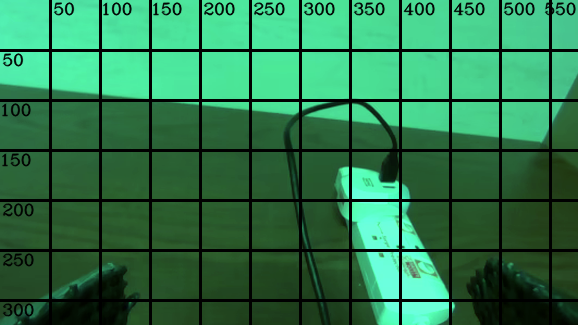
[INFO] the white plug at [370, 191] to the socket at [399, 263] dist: 0.07 m
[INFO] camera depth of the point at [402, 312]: 0.26 m
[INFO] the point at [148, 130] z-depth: 0.51 m
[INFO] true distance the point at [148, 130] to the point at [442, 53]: 0.49 m
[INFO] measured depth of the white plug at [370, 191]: 0.34 m
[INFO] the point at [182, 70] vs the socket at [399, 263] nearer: The socket at [399, 263]
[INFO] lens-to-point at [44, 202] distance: 0.35 m
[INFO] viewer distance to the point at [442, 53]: 0.59 m
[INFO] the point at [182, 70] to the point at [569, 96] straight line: 0.68 m
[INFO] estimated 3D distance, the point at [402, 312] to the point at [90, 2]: 0.56 m
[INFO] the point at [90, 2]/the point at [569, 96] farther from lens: The point at [569, 96]
